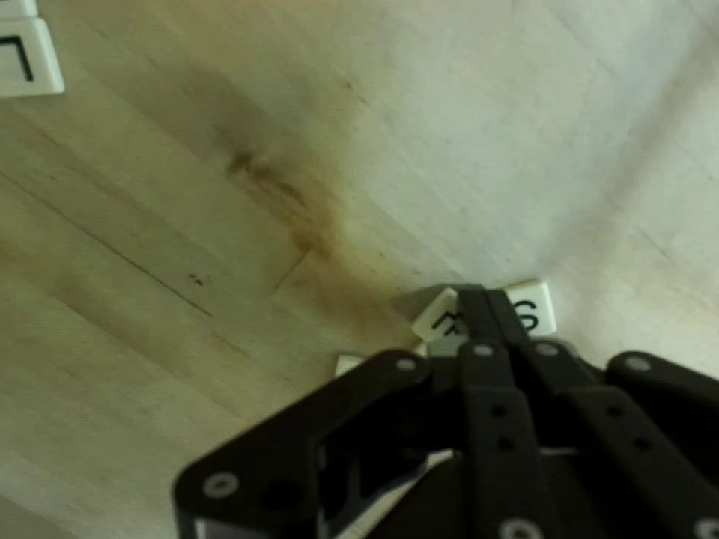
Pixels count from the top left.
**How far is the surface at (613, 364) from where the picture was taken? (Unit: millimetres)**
119mm

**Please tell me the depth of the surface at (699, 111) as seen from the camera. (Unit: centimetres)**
14.9cm

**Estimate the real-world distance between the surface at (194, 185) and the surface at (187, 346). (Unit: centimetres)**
5.7cm

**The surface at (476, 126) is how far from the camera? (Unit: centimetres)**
15.4cm

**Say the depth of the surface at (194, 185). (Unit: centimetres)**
16.6cm

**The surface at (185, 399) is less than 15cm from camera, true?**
No

